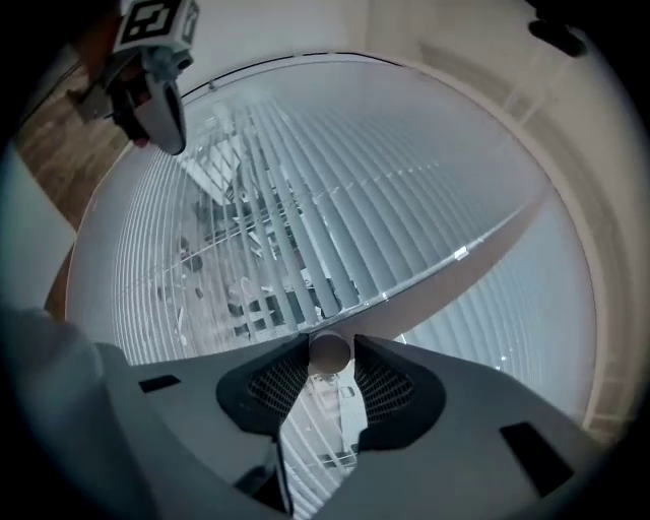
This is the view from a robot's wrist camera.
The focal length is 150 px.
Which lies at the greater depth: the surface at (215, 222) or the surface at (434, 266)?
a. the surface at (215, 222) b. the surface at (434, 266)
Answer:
a. the surface at (215, 222)
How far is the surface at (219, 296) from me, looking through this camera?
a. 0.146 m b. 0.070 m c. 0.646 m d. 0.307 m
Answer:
a. 0.146 m
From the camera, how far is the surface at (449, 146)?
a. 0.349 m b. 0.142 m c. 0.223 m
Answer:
c. 0.223 m
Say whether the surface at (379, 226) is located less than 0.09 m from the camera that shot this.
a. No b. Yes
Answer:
a. No
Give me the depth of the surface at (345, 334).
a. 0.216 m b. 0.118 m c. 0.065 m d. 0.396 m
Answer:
b. 0.118 m
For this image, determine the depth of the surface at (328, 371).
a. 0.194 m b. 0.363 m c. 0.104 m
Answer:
c. 0.104 m
